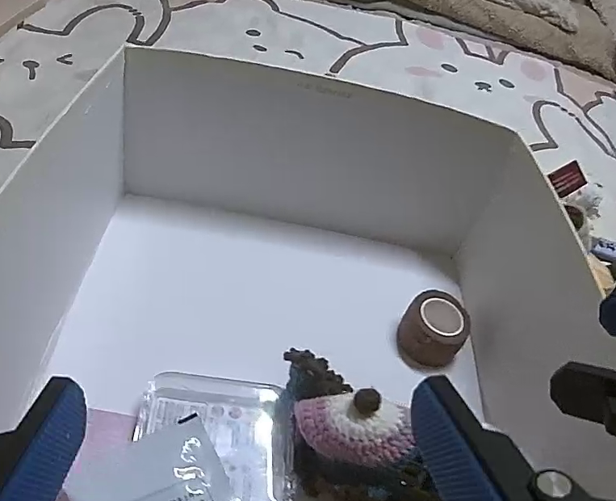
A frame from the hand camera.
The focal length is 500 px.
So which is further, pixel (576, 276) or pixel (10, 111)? pixel (10, 111)
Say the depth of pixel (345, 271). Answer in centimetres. 33.7
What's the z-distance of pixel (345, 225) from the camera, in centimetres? 35.6
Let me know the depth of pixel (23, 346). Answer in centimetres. 20.3
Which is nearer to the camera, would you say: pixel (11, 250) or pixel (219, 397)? pixel (11, 250)
